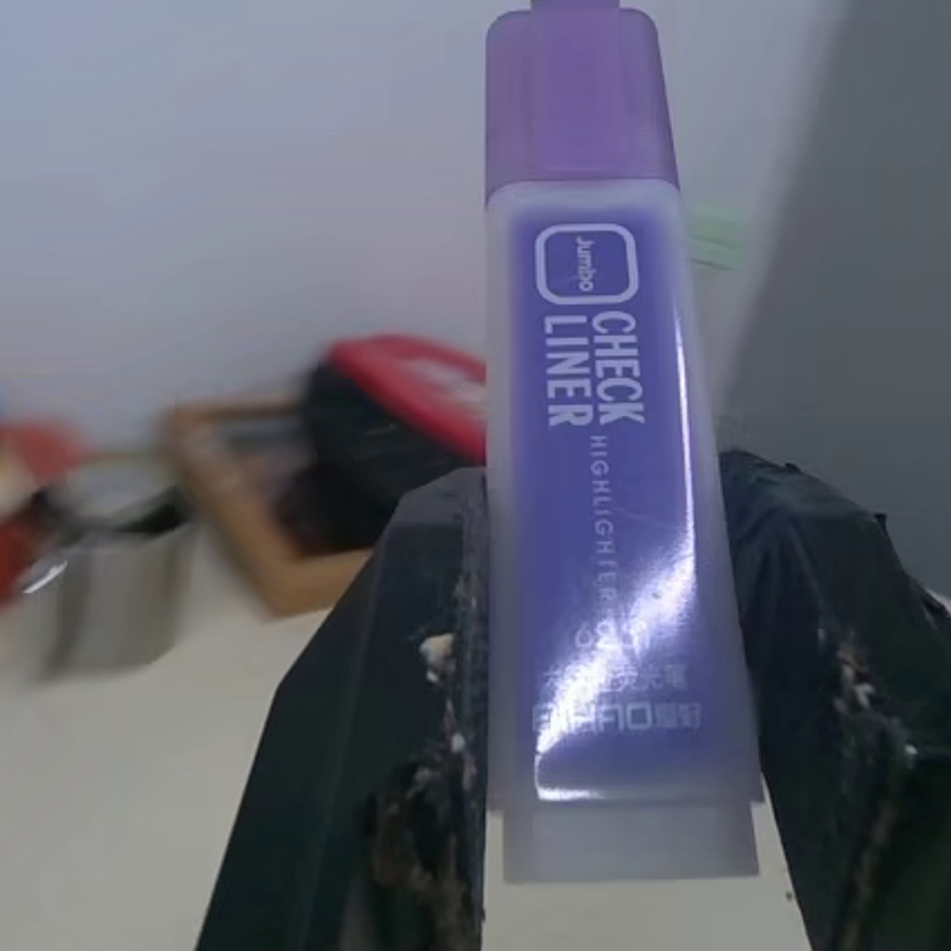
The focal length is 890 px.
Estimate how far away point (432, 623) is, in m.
0.07
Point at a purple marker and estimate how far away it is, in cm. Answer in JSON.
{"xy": [625, 748], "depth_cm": 8.1}
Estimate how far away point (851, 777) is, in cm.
6.4
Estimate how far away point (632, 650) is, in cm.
8.4
